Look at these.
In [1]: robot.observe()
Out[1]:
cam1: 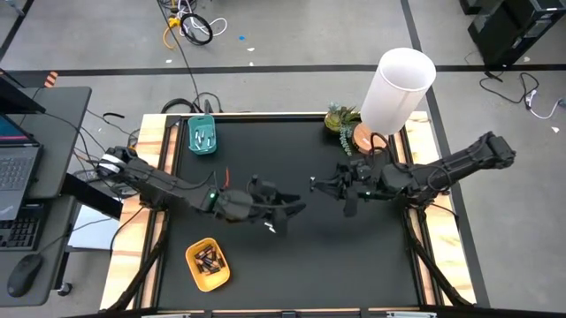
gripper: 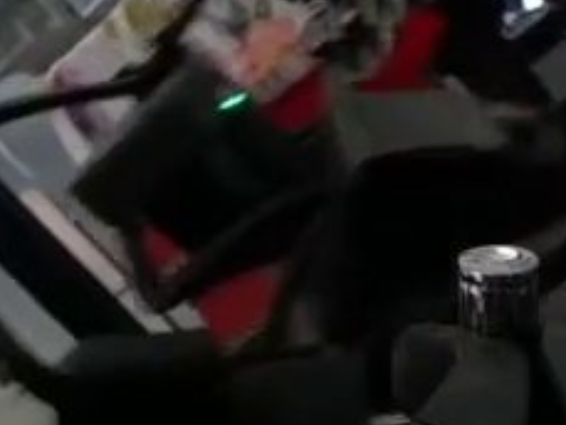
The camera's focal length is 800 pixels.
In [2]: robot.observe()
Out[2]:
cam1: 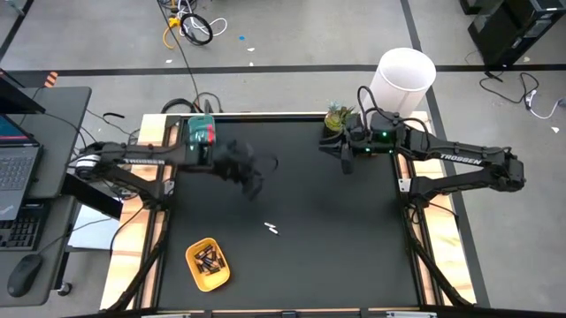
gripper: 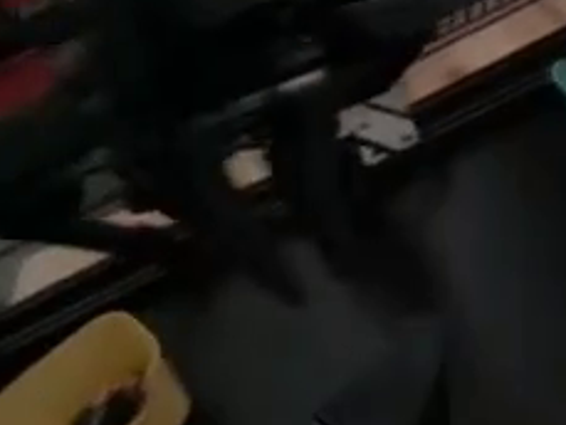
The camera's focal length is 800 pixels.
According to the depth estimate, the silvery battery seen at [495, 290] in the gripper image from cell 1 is 3.9 inches from the camera.
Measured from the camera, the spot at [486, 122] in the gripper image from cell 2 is 26.6 inches away.
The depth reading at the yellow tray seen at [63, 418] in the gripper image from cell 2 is 24.8 inches.
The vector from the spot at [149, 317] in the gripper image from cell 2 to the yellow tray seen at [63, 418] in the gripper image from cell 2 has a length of 4.4 inches.
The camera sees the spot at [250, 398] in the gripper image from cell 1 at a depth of 7.2 inches.
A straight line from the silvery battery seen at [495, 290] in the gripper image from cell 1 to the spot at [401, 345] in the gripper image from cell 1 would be 4.6 inches long.
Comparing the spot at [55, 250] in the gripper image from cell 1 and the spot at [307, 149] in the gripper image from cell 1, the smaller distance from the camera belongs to the spot at [307, 149] in the gripper image from cell 1.
